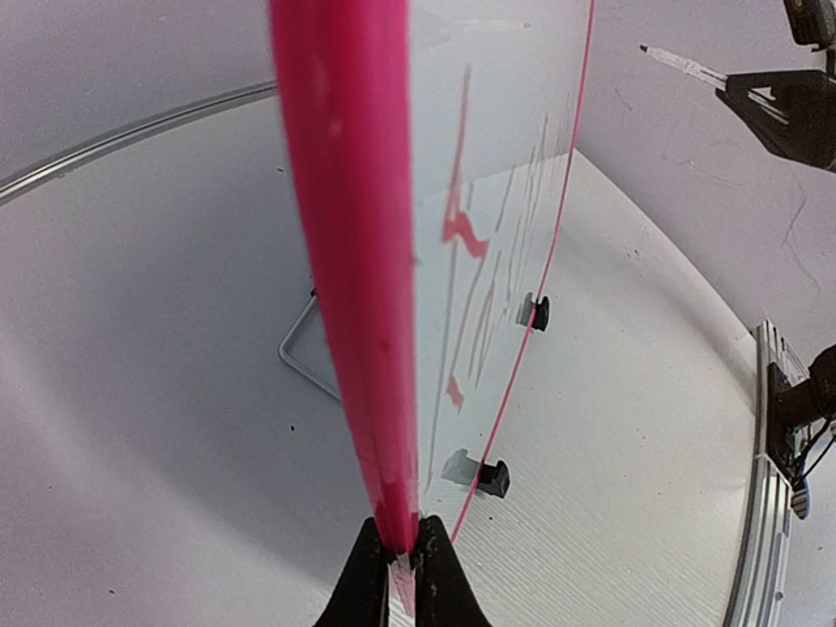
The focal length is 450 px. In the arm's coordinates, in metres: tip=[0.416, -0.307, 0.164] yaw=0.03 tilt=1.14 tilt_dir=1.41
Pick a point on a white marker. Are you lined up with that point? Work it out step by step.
White marker: pixel (692, 68)
Spot straight below the gripper: (298, 565)
Gap right in the picture ≈ 0.160 m
Gap up in the picture ≈ 0.235 m
Picture right, in the arm's axes = (cos(yaw), sin(yaw)) = (cos(0.03), sin(0.03)) = (1.000, 0.030)
Picture up, in the arm's axes = (-sin(yaw), cos(yaw)) = (-0.030, 1.000)
Move = gap right × picture right + gap up × picture up = 0.160 × (1.000, 0.030) + 0.235 × (-0.030, 1.000) = (0.153, 0.240) m
New position = tip + move = (0.416, -0.307) + (0.153, 0.240) = (0.569, -0.067) m
Distance to move = √(0.153² + 0.240²) = 0.285 m
Lined up (within 0.02 m)? 0.285 ≥ 0.02, so no
